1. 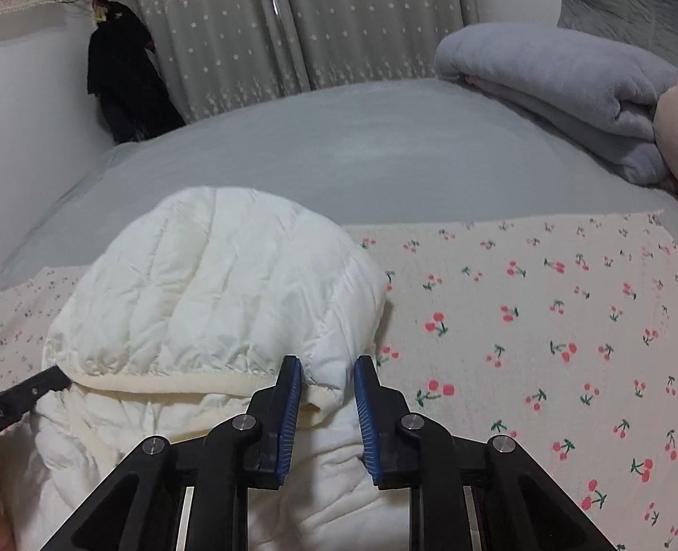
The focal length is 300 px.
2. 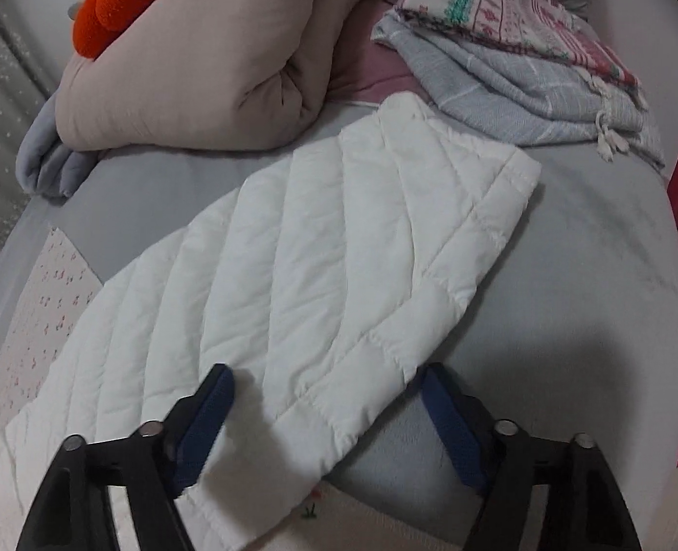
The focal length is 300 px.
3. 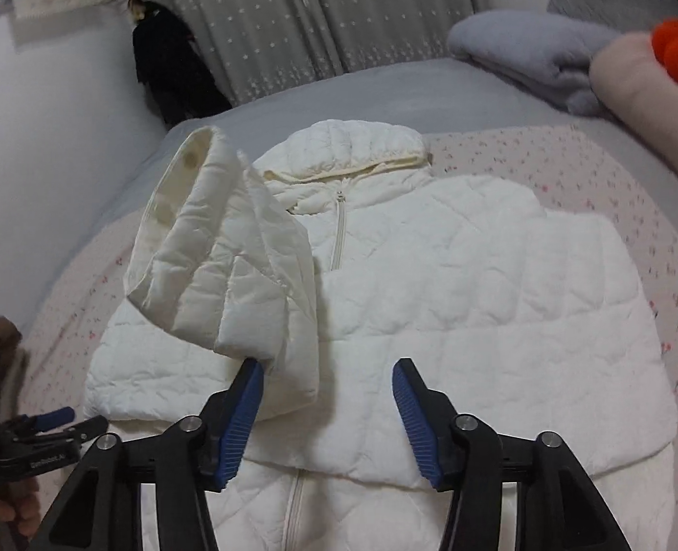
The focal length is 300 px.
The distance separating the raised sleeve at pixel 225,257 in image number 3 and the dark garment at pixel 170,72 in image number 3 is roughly 2.321 m.
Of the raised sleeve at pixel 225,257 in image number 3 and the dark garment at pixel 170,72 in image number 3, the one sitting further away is the dark garment.
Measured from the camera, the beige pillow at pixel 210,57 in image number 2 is 0.188 m away.
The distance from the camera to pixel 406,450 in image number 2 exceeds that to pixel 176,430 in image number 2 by 0.039 m.
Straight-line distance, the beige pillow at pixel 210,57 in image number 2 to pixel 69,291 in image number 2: 0.277 m.
